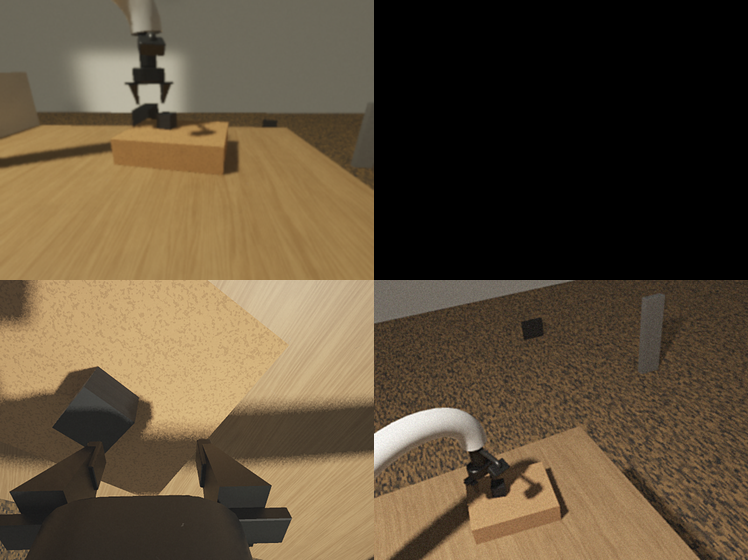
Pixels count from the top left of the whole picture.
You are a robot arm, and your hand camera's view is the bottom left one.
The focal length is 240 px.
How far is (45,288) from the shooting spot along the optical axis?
0.480 ft

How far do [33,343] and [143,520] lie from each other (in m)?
0.158

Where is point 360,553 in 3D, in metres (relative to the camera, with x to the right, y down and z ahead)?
(0.334, 0.259, 0.484)

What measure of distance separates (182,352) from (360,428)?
27.2cm

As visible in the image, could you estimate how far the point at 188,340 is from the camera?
0.174 meters

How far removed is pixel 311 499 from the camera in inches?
15.20

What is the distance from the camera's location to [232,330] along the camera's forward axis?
174mm

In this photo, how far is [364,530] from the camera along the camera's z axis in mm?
442

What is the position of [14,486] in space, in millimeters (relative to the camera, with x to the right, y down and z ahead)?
(-241, 93, 313)

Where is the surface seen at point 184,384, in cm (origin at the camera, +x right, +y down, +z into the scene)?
(-0.3, -2.9, 19.2)

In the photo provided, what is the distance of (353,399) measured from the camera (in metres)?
0.295

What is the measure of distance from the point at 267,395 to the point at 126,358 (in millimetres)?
173

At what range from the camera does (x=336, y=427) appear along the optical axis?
0.314m

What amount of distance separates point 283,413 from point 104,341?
0.222 meters

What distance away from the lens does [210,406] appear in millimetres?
205

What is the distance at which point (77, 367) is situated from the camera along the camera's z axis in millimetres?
175
